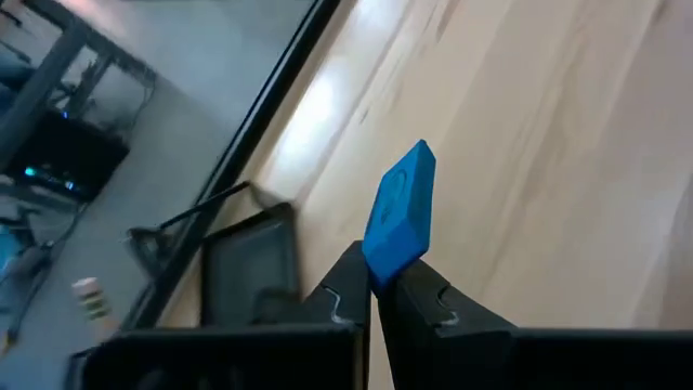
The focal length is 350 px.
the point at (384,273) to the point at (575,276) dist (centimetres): 16
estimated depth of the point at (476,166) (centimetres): 24
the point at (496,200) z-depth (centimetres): 23
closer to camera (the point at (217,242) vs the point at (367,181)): point at (367,181)
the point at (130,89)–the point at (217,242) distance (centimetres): 294
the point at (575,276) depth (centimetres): 19
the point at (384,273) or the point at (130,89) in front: point at (384,273)
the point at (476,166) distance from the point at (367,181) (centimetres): 8
